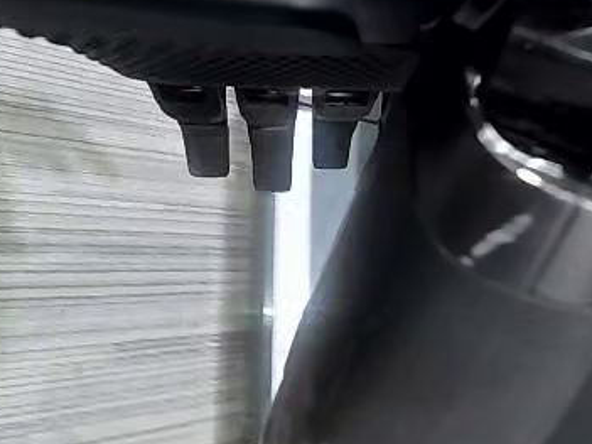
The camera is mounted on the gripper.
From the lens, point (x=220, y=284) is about 67.9 cm away.
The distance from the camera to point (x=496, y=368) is 8.2 cm.
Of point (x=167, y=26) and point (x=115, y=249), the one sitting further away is point (x=115, y=249).
